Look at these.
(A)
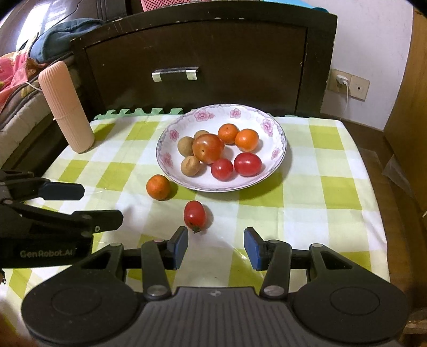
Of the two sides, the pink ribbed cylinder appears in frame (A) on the left.
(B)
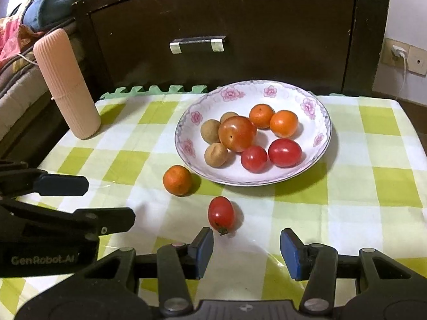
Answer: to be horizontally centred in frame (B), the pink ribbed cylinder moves right.
